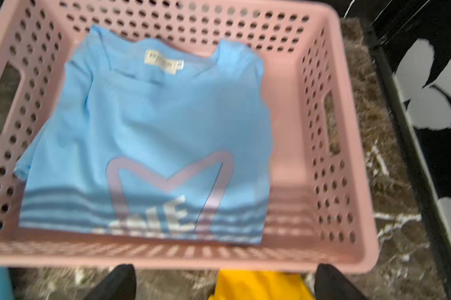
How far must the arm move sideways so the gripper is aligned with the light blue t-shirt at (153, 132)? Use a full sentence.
The horizontal offset in the image from the tool tip to the light blue t-shirt at (153, 132) is 3.0 inches left.
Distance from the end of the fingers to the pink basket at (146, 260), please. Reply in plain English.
Straight-line range from the fingertips to the pink basket at (146, 260): 3.7 inches.
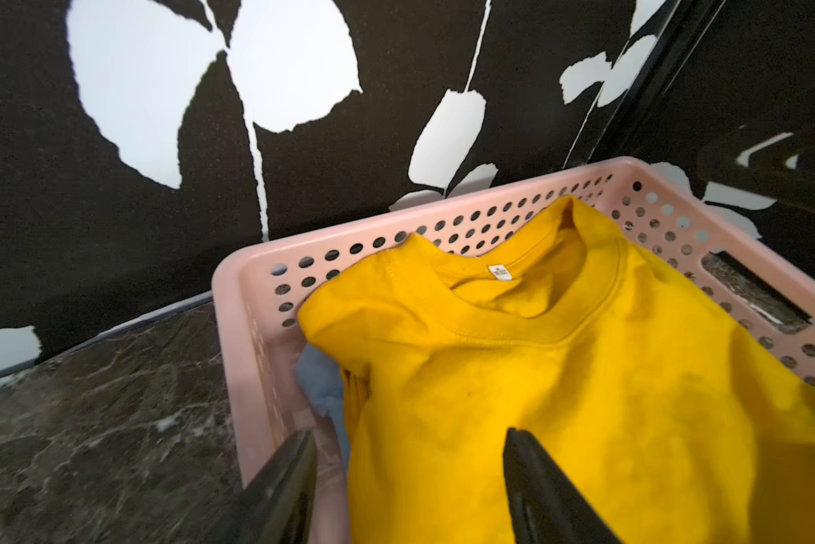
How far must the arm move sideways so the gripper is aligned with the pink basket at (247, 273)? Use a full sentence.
The horizontal offset in the image from the tool tip to the pink basket at (247, 273) is 3.2 inches left.
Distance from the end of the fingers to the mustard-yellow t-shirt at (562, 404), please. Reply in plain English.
Straight-line range from the fingertips to the mustard-yellow t-shirt at (562, 404): 4.5 inches.
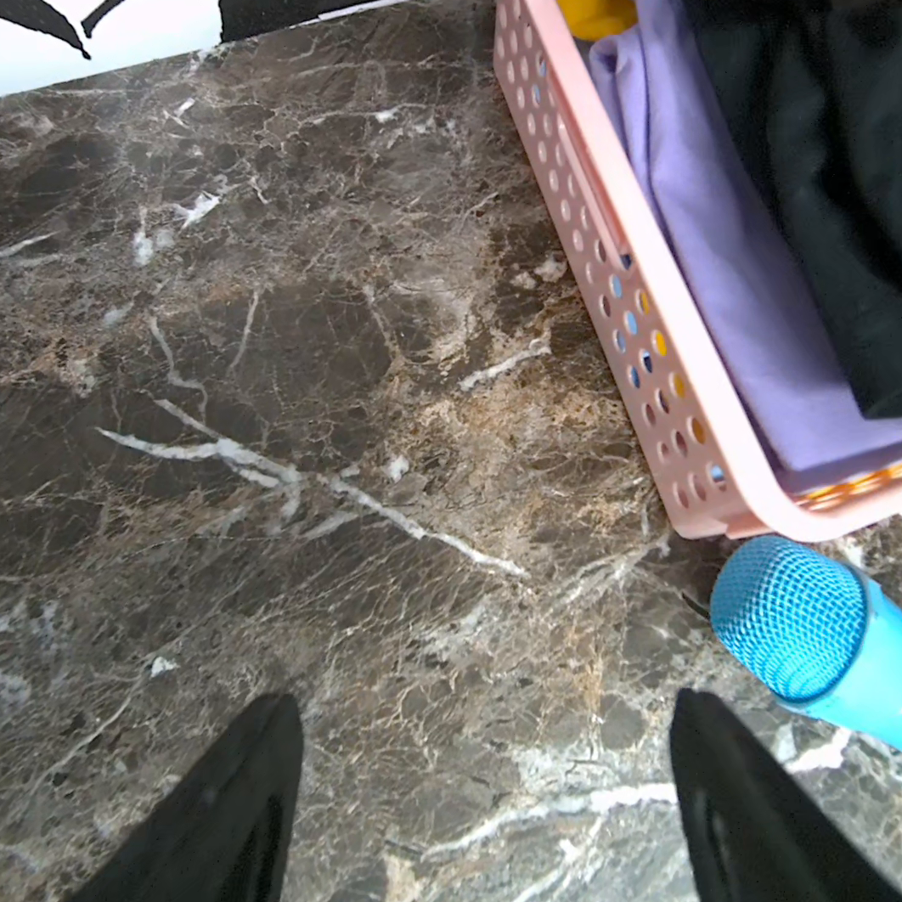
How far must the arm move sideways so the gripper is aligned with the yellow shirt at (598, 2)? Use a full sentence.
The horizontal offset in the image from the tool tip to the yellow shirt at (598, 2) is 2.0 inches right.
